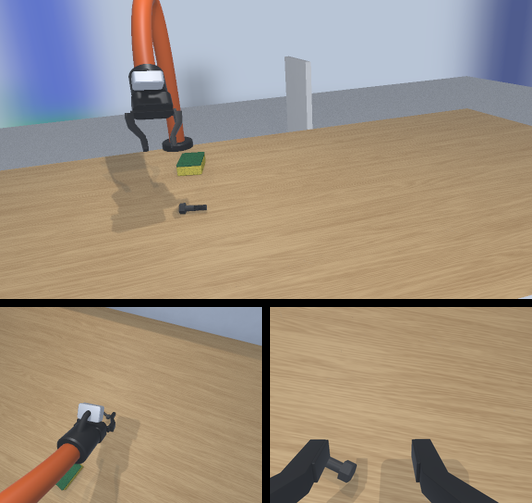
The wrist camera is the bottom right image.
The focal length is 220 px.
From fingertips to the bolt, what's the distance? No need to be exact. Answer: Estimated at 12 cm.
